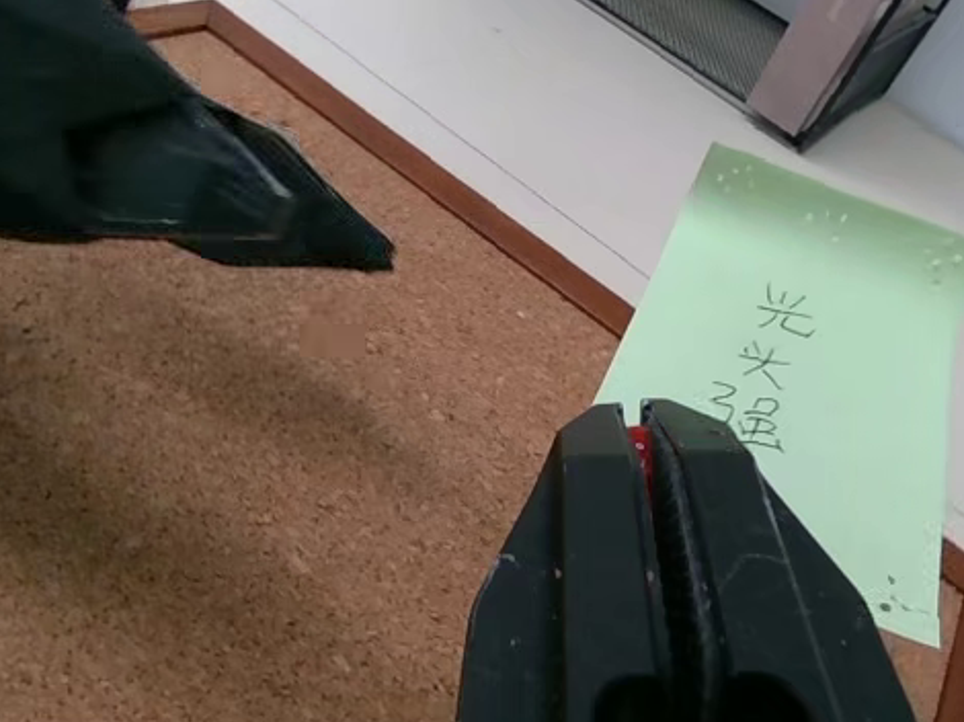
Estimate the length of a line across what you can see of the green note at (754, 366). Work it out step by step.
True size ≈ 5.5 cm
Endpoints: (633, 319), (946, 441)
Apparent size = √((946 − 633)² + (441 − 319)²) = 336 px
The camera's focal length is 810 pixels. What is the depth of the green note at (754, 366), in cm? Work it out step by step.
Depth = focal length × true size / apparent size = 810 × 5.5 / 336 = 13.3 cm
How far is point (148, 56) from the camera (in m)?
0.11
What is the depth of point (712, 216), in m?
0.14
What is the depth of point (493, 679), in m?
0.06
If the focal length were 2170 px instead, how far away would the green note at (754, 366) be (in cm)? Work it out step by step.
Depth = focal length × true size / apparent size = 2170 × 5.5 / 336 = 35.5 cm
